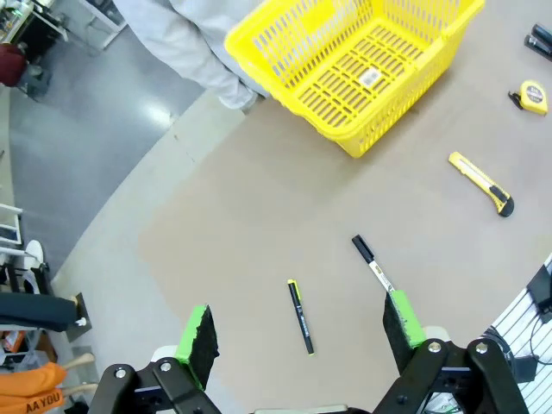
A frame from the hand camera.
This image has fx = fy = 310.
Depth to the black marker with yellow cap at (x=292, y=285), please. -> Approximately 52.6 cm
